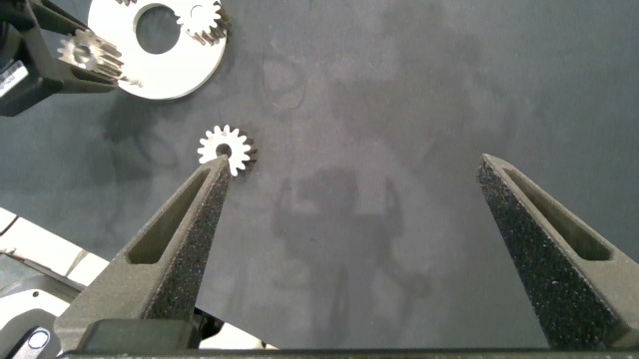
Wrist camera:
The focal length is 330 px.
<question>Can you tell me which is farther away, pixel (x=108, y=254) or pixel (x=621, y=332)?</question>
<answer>pixel (x=108, y=254)</answer>
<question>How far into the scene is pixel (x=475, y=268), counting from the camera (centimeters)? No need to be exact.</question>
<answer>about 33 cm</answer>
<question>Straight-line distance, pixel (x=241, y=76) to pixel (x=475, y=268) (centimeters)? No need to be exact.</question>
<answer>about 31 cm</answer>
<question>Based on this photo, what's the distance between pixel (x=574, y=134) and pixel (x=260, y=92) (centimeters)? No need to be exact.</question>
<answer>about 32 cm</answer>
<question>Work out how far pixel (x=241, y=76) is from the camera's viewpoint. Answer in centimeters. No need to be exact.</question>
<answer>about 33 cm</answer>
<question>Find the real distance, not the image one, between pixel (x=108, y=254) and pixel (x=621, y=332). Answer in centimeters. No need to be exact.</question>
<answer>about 41 cm</answer>
